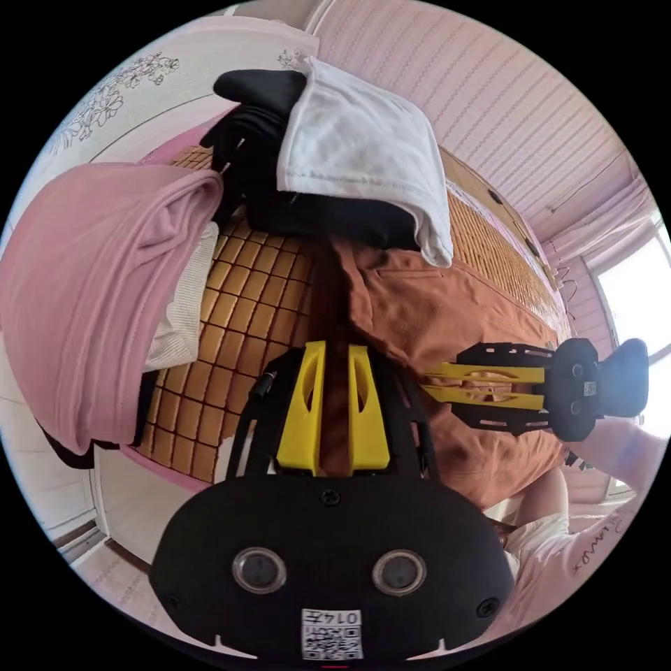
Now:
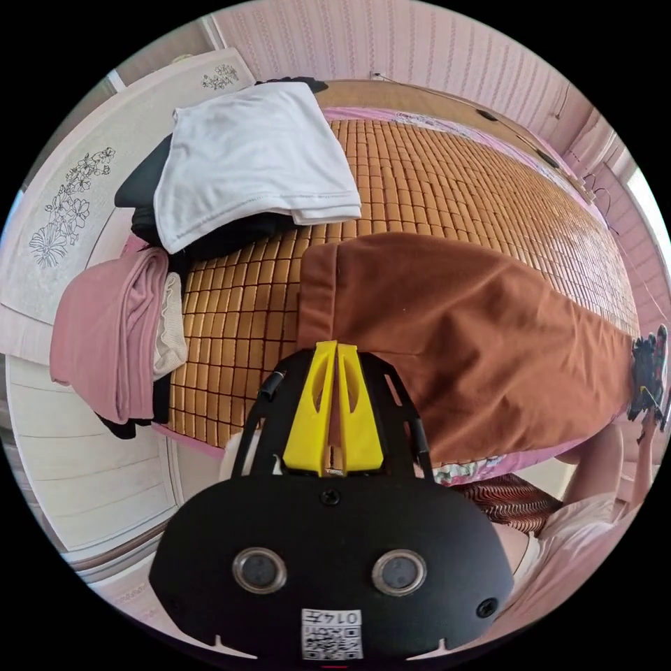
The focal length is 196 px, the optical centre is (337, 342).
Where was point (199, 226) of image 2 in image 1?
[351, 182]
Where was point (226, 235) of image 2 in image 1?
[334, 212]
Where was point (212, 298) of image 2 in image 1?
[255, 279]
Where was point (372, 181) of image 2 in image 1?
hidden
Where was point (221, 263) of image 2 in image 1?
[274, 241]
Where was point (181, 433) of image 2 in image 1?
[165, 465]
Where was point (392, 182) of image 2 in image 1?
hidden
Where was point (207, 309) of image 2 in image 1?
[244, 291]
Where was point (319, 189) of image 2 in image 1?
[444, 225]
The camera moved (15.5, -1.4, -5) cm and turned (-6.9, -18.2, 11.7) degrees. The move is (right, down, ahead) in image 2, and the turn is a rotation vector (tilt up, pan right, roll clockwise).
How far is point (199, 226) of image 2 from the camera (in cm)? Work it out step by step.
In image 1: (351, 182)
Lens distortion: too large to triangulate
Depth ~ 14.4 cm
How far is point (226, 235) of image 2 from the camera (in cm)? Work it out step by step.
In image 1: (334, 212)
Lens distortion: too large to triangulate
Depth ~ 19.6 cm
